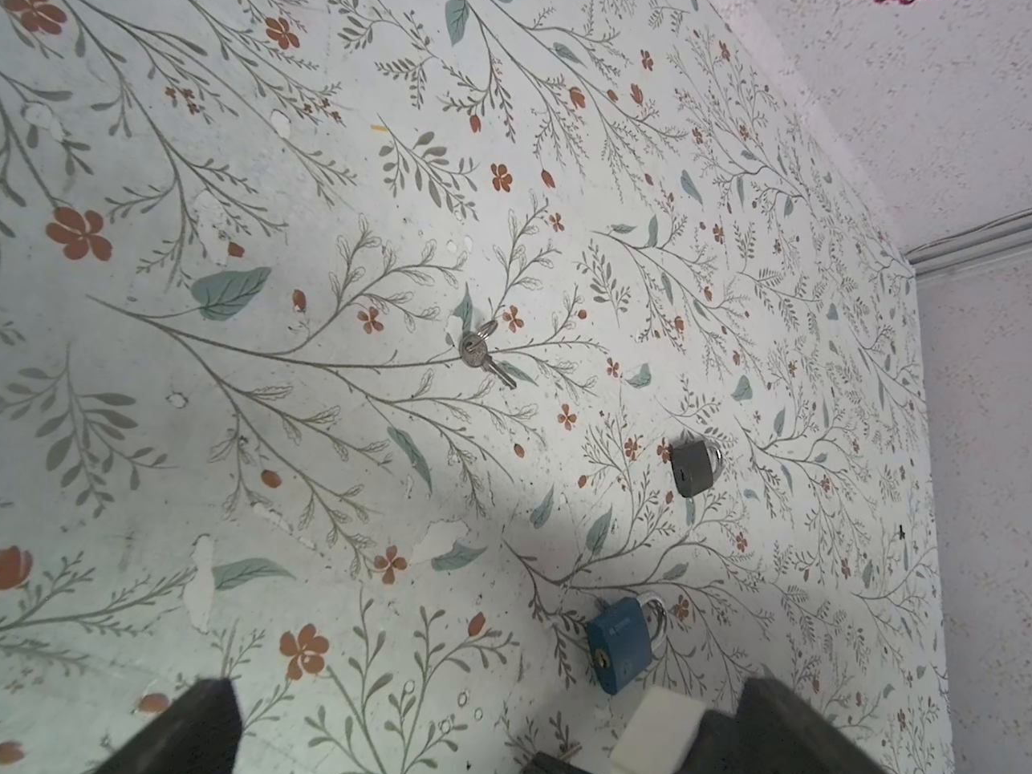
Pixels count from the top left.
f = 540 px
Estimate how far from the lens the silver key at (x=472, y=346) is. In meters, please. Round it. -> around 0.28 meters
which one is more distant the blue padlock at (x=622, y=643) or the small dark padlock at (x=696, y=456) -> the small dark padlock
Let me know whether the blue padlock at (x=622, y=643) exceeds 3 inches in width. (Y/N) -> N
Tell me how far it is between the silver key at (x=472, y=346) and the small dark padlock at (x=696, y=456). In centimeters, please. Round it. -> around 19 centimeters
